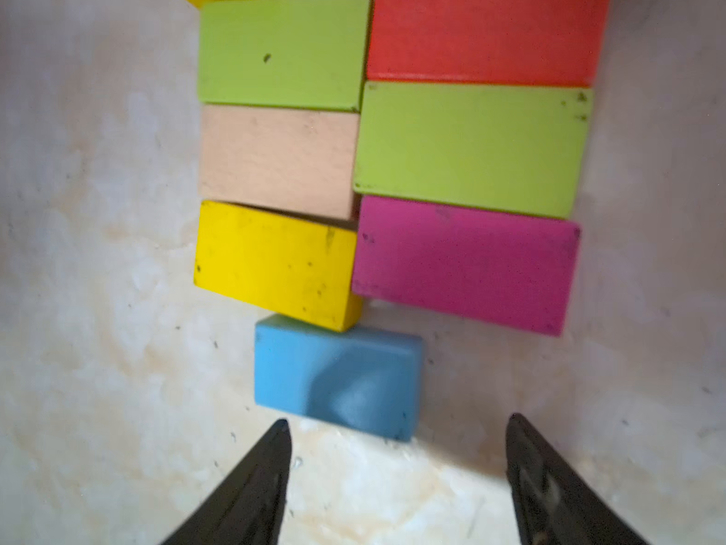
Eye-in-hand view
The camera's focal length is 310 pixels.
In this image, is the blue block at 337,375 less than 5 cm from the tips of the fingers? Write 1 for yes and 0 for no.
1
